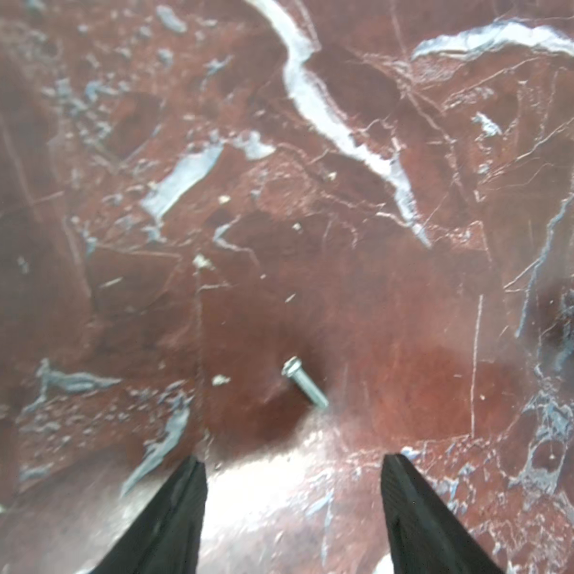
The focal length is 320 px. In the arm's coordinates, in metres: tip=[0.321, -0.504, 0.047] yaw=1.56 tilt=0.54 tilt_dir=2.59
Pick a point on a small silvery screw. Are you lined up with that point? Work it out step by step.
Small silvery screw: pixel (292, 369)
Where the gripper would land: (271, 428)
Error right in the image ≈ 0.007 m
Error up in the image ≈ 0.021 m
Image right, in the arm's axes = (cos(yaw), sin(yaw)) = (cos(1.56), sin(1.56)) = (0.011, 1.000)
Image up, in the arm's axes = (-sin(yaw), cos(yaw)) = (-1.000, 0.011)
Move = error right × image right + error up × image up = 0.007 × (0.011, 1.000) + 0.021 × (-1.000, 0.011) = (-0.021, 0.007) m
Target = tip + move = (0.321, -0.504) + (-0.021, 0.007) = (0.300, -0.497) m
Distance to move = √((-0.021)² + 0.007²) = 0.022 m
Lined up (within 0.02 m)? 0.022 ≥ 0.02, so no
